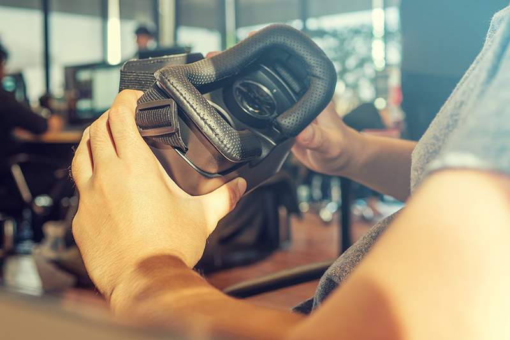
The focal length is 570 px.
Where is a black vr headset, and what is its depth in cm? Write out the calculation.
Location: (229, 107)
Endpoints: (143, 138), (335, 71)
Apparent size = √((335 − 143)² + (138 − 71)²) = 203 px
Real size ≈ 18.3 cm
Distance = focal length × real size ÷ apparent size = 570 × 18.3 ÷ 203 = 51.4 cm
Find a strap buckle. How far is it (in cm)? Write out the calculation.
Location: (160, 106)
Endpoints: (155, 135), (165, 99)
Apparent size = √((165 − 155)² + (135 − 99)²) = 37 px
Real size ≈ 3.1 cm
Distance = focal length × real size ÷ apparent size = 570 × 3.1 ÷ 37 = 47.8 cm
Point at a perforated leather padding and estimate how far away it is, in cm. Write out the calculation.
Location: (233, 66)
Endpoints: (178, 104), (334, 69)
Apparent size = √((334 − 178)² + (104 − 69)²) = 160 px
Real size ≈ 14.3 cm
Distance = focal length × real size ÷ apparent size = 570 × 14.3 ÷ 160 = 50.9 cm
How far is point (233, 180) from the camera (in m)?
0.539
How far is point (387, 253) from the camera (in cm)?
30.7
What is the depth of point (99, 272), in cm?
44.6
